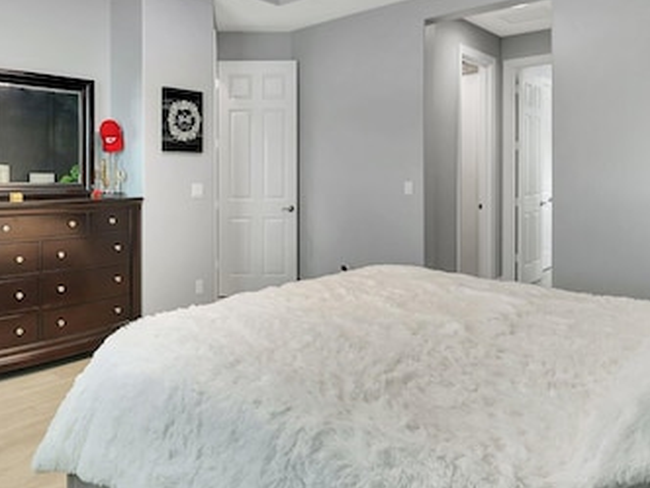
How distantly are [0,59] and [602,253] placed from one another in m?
4.03

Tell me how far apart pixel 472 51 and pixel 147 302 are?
12.1ft

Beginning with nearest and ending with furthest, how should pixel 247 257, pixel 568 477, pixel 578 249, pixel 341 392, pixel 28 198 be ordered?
1. pixel 568 477
2. pixel 341 392
3. pixel 28 198
4. pixel 578 249
5. pixel 247 257

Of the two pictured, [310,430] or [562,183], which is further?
[562,183]

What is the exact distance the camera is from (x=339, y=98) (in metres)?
4.85

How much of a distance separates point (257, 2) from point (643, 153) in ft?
9.09

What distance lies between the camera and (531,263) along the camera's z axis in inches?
252

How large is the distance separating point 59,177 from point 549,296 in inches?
116

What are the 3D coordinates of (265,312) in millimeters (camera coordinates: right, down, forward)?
(-219, 229, 1908)

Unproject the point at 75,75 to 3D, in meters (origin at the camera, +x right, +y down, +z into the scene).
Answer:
(-1.79, -1.21, 3.57)

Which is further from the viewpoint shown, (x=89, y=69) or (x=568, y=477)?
(x=89, y=69)

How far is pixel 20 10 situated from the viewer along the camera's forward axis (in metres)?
3.21

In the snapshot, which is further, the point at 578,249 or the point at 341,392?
the point at 578,249

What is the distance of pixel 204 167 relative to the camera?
4173 mm

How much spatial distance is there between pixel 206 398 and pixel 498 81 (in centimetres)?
537

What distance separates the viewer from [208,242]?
4251 mm

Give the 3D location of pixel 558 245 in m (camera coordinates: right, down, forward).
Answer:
(1.47, -0.02, 4.02)

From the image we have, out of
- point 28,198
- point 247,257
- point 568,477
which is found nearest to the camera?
point 568,477

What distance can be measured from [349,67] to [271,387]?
3.94 meters

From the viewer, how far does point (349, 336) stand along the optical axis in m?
1.73

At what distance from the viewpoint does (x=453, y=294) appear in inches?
92.9

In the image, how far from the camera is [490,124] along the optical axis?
5750 millimetres

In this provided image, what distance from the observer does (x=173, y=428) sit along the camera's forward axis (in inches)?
50.7
